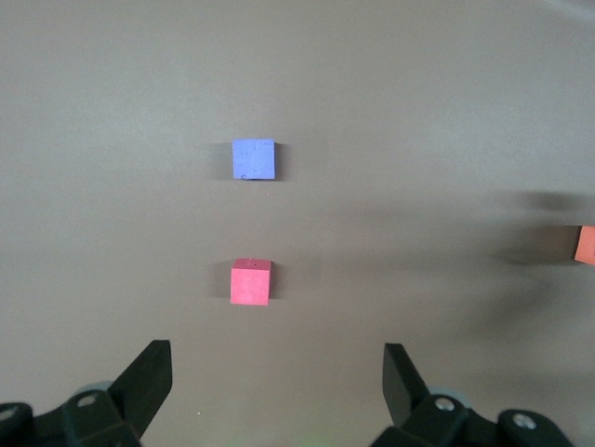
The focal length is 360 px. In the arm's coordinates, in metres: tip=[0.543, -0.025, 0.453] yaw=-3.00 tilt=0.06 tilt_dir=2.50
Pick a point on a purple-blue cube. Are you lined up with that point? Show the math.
Purple-blue cube: pixel (254, 158)
Where the gripper would land: (283, 229)
Gap right in the image ≈ -0.040 m
Gap up in the image ≈ 0.117 m
Image right, in the arm's axes = (cos(yaw), sin(yaw)) = (cos(-3.00), sin(-3.00)) = (-0.990, -0.141)
Image up, in the arm's axes = (-sin(yaw), cos(yaw)) = (0.141, -0.990)
Move = gap right · image right + gap up · image up = -0.040 · (-0.990, -0.141) + 0.117 · (0.141, -0.990) = (0.056, -0.110) m
Target = tip + move = (0.543, -0.025) + (0.056, -0.110) = (0.599, -0.135) m
Length of the move = √(0.056² + (-0.110)²) = 0.123 m
Lined up (within 0.02 m)? 0.123 ≥ 0.02, so no
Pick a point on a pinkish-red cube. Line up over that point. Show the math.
Pinkish-red cube: pixel (250, 282)
Where the gripper would land: (283, 229)
Gap right in the image ≈ -0.054 m
Gap up in the image ≈ -0.075 m
Image right, in the arm's axes = (cos(yaw), sin(yaw)) = (cos(-3.00), sin(-3.00)) = (-0.990, -0.141)
Image up, in the arm's axes = (-sin(yaw), cos(yaw)) = (0.141, -0.990)
Move = gap right · image right + gap up · image up = -0.054 · (-0.990, -0.141) + (-0.075) · (0.141, -0.990) = (0.043, 0.082) m
Target = tip + move = (0.543, -0.025) + (0.043, 0.082) = (0.586, 0.057) m
Length of the move = √(0.043² + 0.082²) = 0.093 m
Lined up already (within 0.02 m)? 0.093 ≥ 0.02, so no
